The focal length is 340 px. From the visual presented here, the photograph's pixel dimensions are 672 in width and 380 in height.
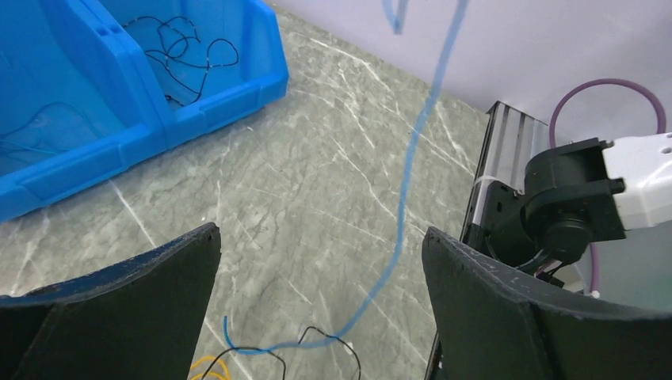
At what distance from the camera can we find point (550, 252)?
0.986ft

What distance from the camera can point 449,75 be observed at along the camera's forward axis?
22.75 inches

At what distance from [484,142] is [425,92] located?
120mm

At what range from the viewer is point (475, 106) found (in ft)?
1.963

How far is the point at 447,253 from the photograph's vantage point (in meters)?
0.115

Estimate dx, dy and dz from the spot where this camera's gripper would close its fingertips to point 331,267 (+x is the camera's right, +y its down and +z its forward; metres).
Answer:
(0.003, 0.057, 0.189)

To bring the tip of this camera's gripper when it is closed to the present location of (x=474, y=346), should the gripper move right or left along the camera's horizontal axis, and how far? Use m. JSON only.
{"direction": "right", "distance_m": 0.044}

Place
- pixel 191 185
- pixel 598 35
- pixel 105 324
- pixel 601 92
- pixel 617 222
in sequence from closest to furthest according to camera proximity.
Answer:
1. pixel 105 324
2. pixel 617 222
3. pixel 191 185
4. pixel 598 35
5. pixel 601 92

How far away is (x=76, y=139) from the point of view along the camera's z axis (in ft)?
1.114

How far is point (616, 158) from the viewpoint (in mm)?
273

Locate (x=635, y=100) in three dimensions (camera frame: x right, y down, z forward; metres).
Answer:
(0.432, -0.133, 0.487)

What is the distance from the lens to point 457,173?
1.498 ft

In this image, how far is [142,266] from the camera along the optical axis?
0.309ft

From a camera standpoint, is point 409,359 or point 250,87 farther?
point 250,87

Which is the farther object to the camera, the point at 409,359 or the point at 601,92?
the point at 601,92

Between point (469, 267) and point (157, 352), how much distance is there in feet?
0.302

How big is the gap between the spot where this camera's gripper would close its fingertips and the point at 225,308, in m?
0.187

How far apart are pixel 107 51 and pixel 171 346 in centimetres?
27.5

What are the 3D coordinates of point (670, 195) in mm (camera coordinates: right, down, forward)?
(246, 3, 248)

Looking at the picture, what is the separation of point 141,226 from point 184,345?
0.238 m

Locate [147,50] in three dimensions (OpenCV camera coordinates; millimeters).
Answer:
(-238, -180, 429)

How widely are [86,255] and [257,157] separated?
0.184 m

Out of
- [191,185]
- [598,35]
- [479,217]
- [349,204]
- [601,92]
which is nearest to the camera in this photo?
[191,185]

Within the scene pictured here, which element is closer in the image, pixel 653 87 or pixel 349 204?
pixel 349 204

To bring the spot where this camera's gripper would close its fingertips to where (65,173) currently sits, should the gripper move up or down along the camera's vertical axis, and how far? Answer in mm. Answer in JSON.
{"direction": "up", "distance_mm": 32}

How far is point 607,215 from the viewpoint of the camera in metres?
0.270
